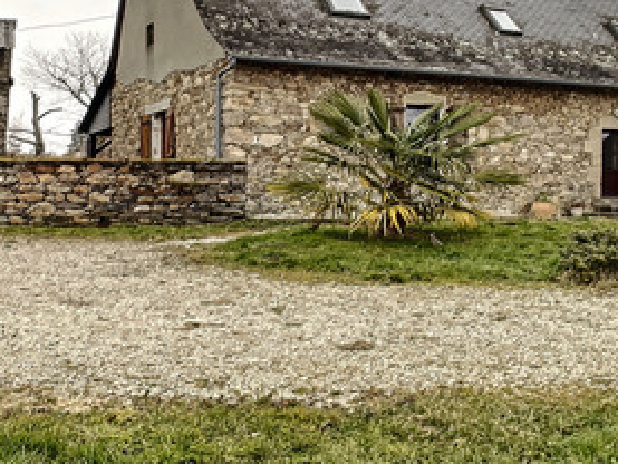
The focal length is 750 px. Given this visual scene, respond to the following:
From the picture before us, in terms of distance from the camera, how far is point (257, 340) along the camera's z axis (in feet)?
16.3

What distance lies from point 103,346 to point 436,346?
209 centimetres

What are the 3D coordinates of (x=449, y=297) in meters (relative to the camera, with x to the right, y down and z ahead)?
(1.20, 0.56, 6.81)

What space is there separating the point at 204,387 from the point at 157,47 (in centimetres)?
1351

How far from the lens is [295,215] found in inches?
521

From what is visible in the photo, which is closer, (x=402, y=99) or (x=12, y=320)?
(x=12, y=320)

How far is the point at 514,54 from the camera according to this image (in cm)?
1585

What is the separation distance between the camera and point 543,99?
51.9 feet

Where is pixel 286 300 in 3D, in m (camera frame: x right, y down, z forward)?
(-0.22, 0.57, 6.49)

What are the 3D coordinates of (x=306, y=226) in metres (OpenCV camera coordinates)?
(-0.07, -0.10, 10.72)

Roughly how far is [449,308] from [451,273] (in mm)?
1816

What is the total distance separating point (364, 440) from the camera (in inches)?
120

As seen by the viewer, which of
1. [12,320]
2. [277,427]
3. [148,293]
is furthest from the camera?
[148,293]

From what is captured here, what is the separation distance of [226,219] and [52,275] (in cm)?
497

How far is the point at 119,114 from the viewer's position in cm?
1900

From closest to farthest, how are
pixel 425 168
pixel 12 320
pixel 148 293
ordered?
pixel 12 320 < pixel 148 293 < pixel 425 168

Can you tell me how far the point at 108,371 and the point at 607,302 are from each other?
4483mm

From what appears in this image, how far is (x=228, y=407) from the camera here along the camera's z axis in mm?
3468

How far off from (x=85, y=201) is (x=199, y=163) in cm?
188

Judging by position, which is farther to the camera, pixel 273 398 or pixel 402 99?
pixel 402 99

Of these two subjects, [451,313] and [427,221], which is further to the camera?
[427,221]

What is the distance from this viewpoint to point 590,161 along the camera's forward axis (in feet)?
53.7

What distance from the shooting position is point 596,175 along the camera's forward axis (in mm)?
16440
